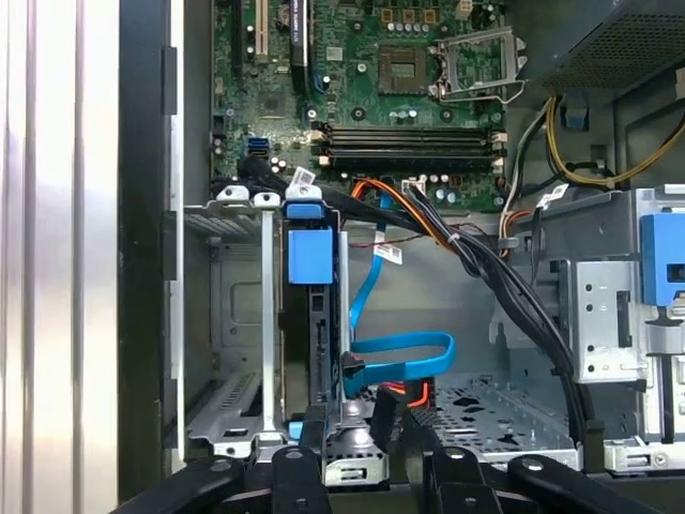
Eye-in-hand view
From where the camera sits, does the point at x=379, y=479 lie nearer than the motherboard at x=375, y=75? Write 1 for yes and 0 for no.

1

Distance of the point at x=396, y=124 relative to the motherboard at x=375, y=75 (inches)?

approximately 1.8in

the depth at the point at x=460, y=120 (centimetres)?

approximately 35.8cm

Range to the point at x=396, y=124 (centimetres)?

approximately 35.5cm

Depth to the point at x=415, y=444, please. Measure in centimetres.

approximately 13.5cm

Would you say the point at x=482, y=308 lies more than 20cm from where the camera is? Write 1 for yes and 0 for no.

1

